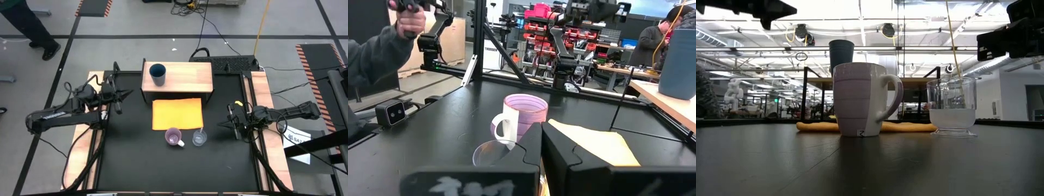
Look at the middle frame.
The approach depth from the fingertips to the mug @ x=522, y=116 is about 18 centimeters.
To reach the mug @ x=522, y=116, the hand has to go left.
